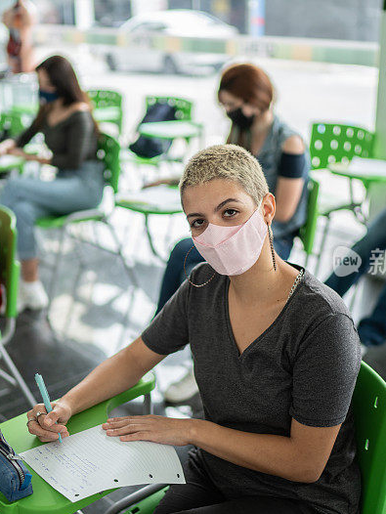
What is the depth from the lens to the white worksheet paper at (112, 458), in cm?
140.3
